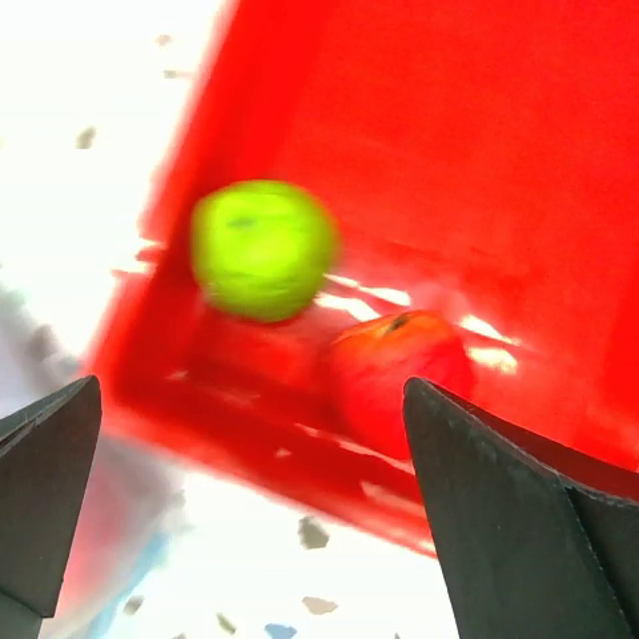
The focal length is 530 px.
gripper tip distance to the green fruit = 9 cm
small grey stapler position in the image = no small grey stapler in view
